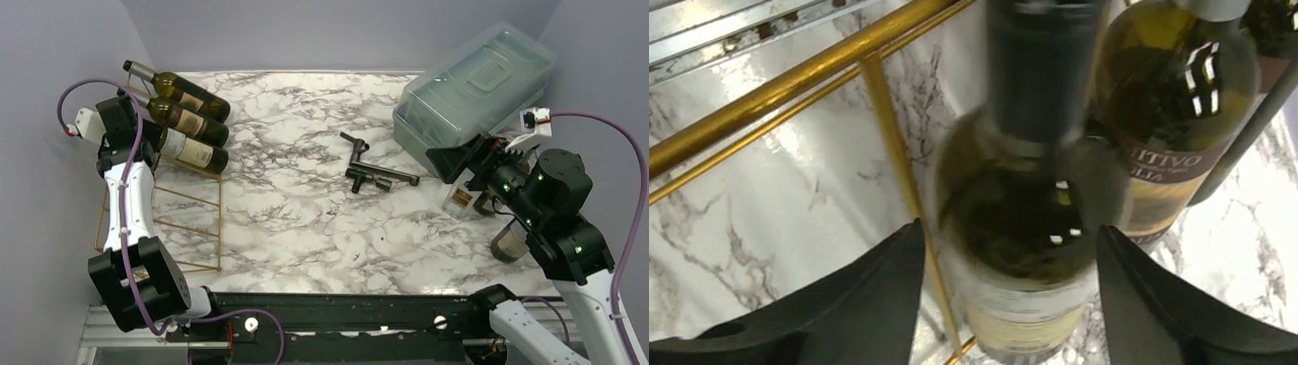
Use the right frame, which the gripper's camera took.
How far forward along the approach axis does the bottle at (1029, 216) sit relative to the gripper's fingertips, in inches? 0.4
Exercise: find the lateral displacement from the fingertips to the bottle at (1029, 216). Use inches. 0.2 right
